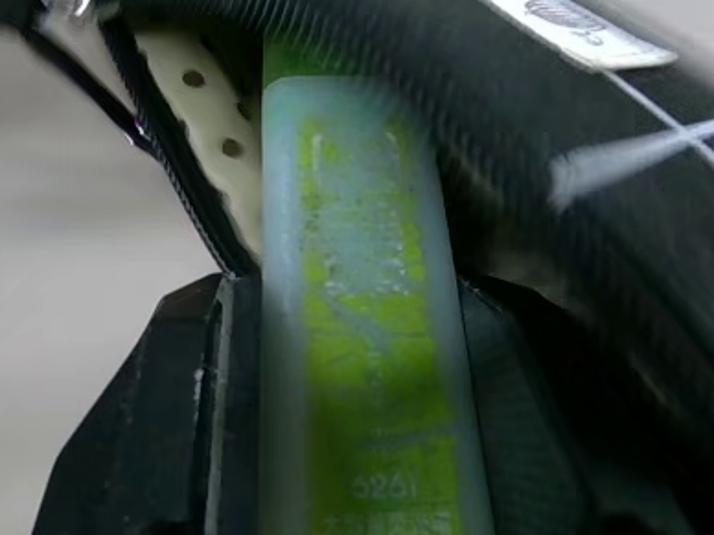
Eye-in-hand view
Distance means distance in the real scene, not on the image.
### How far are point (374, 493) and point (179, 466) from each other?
0.022 meters

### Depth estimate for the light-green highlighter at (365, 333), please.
0.082 meters

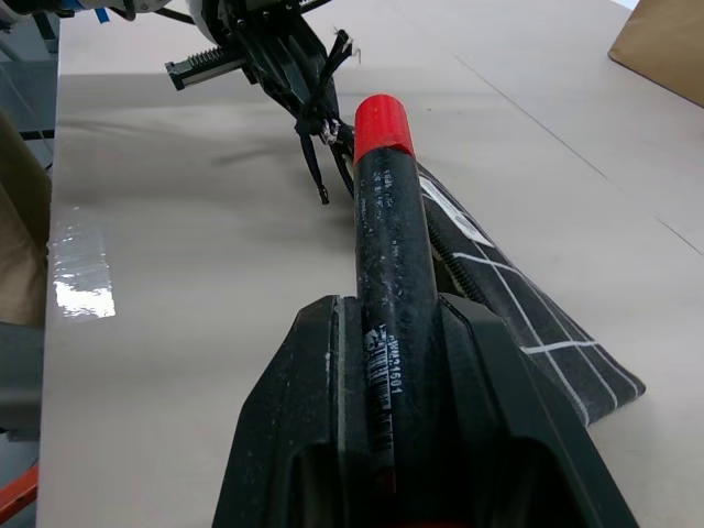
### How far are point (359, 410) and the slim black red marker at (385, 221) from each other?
0.047 meters

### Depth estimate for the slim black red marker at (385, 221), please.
0.098 meters

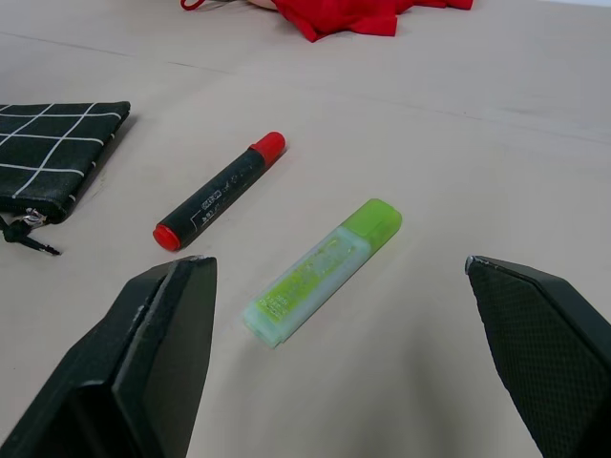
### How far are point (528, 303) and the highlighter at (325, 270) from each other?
0.111 meters

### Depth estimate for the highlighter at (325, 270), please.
0.181 meters

